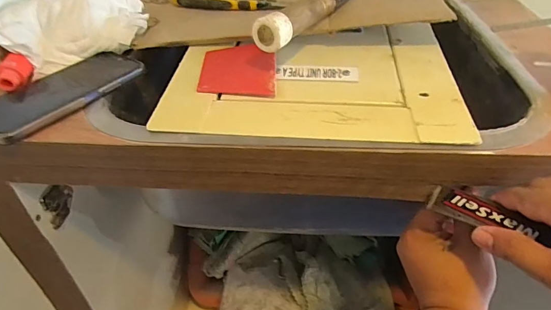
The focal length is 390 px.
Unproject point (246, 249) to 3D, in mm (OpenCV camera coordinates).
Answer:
(-64, 204, 838)

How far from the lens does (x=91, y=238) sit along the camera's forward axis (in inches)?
21.62

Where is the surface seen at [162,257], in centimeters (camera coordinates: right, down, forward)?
(-24.7, 22.5, 84.5)

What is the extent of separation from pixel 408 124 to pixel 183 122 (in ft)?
0.682

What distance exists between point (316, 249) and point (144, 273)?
34.9 cm

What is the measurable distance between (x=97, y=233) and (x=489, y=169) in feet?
1.696

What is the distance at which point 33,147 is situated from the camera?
0.360m

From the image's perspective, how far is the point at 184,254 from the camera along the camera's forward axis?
970 mm

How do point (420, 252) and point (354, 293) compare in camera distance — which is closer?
point (420, 252)

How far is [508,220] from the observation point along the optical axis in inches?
12.39

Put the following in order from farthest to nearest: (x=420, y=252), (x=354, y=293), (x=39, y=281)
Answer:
(x=354, y=293), (x=39, y=281), (x=420, y=252)

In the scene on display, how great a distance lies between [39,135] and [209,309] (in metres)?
0.762

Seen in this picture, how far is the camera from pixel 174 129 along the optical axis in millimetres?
358

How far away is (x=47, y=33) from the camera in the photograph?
0.452m

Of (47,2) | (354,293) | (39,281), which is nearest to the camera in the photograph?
(47,2)

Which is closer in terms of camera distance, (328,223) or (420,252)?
(420,252)

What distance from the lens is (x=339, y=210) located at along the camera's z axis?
436 millimetres

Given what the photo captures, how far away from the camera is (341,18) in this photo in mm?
459

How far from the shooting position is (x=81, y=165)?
1.216 feet

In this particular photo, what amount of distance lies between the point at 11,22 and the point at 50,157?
182 mm

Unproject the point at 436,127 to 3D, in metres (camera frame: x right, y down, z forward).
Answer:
(0.145, -0.025, 0.350)

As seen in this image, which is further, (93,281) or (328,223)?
(93,281)

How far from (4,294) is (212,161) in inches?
12.56
